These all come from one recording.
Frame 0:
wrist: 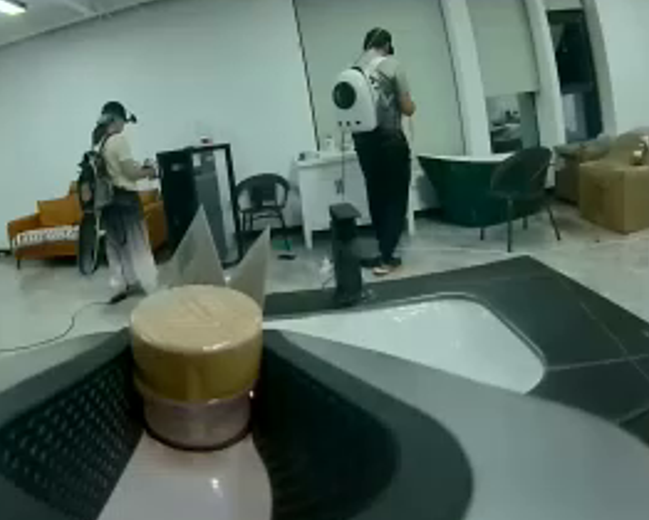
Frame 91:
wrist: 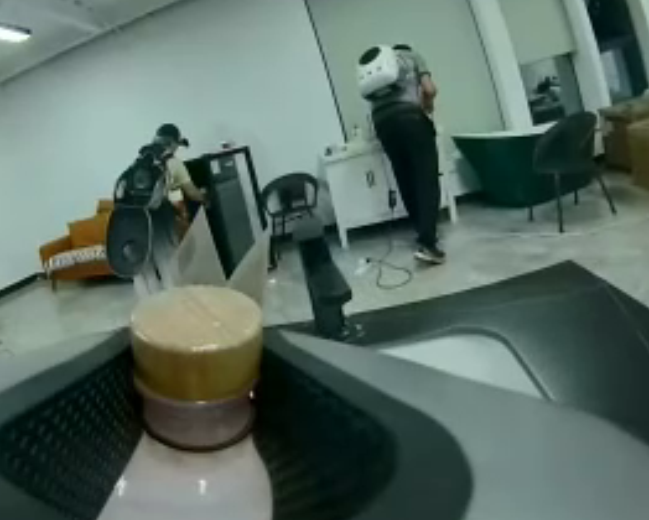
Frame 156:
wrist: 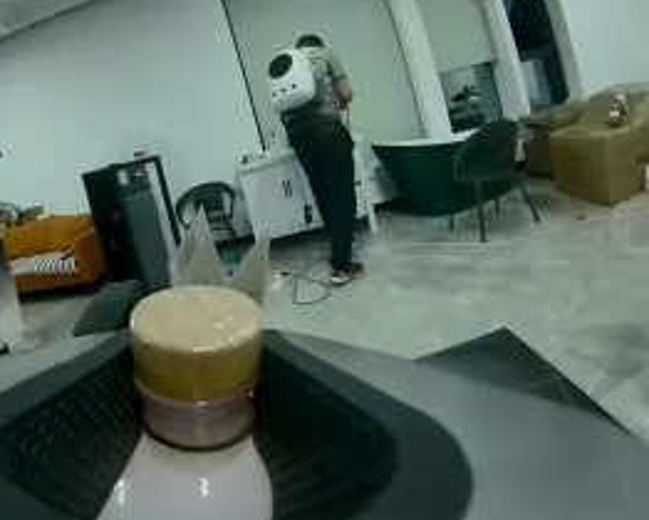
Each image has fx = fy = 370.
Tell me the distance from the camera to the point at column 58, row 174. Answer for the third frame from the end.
11.1 ft.
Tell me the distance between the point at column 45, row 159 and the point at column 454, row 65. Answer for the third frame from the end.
15.0 ft.
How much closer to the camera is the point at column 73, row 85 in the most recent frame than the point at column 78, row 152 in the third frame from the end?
2.2 ft.
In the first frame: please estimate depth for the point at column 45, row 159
10.8 ft.
